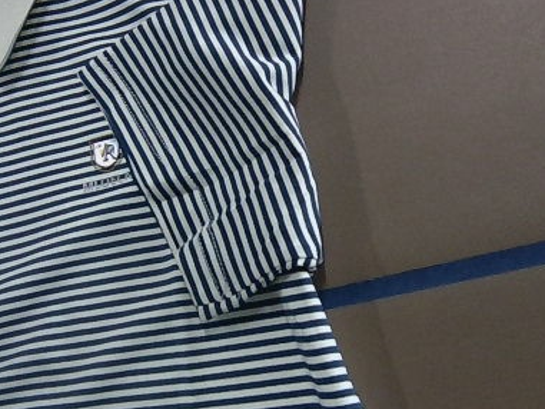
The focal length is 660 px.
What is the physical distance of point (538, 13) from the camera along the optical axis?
311 millimetres

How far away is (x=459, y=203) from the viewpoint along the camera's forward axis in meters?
0.304

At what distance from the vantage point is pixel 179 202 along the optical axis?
34.7 centimetres

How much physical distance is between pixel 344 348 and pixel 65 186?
18.1cm

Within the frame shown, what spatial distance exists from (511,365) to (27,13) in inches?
12.97

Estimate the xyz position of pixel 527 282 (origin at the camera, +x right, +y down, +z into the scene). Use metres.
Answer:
(0.111, 0.034, 0.288)

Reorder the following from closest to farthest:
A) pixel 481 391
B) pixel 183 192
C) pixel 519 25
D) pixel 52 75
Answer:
pixel 481 391 → pixel 519 25 → pixel 183 192 → pixel 52 75

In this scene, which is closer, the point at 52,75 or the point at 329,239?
the point at 329,239

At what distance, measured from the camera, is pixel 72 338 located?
0.349 m

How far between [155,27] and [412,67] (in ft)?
0.458

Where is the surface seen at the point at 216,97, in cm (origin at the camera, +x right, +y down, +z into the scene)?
(-2.8, -5.4, 33.8)

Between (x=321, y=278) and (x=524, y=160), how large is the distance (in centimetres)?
10.7

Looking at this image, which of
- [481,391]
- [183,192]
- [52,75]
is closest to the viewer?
[481,391]

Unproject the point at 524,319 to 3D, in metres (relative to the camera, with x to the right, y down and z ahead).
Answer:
(0.109, 0.050, 0.285)

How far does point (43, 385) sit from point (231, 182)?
0.148 meters

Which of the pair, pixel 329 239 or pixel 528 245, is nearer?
pixel 528 245

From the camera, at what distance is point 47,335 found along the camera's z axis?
35.3 centimetres

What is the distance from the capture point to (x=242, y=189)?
12.96 inches

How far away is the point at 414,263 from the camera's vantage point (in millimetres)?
305

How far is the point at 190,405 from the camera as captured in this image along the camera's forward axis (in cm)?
32.0

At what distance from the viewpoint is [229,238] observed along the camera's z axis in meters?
0.323

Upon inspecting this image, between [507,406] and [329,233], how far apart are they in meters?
0.110

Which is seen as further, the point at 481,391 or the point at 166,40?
the point at 166,40
